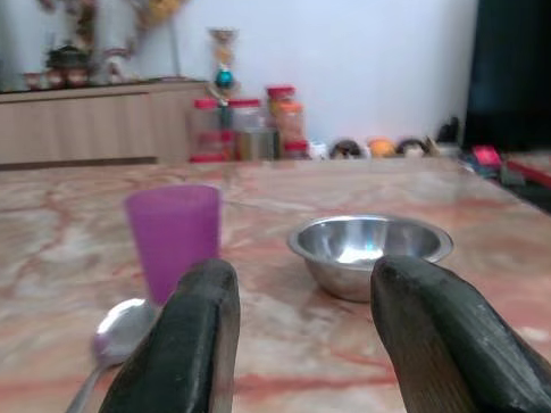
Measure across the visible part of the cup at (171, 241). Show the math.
Real size ~ 6.3 cm
Edges: (139, 251), (219, 227)
Size in the image = sqrt((219 - 139)**2 + (251 - 227)**2) = 84 px
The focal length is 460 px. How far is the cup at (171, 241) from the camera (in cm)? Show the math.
Distance from the camera = focal length * real size / size in the image = 460 * 6.3 / 84 = 34.5 cm
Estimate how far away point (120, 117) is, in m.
1.140
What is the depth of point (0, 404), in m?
0.261
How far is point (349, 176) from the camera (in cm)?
79.6
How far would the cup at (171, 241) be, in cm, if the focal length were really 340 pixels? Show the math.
Distance from the camera = focal length * real size / size in the image = 340 * 6.3 / 84 = 25.5 cm
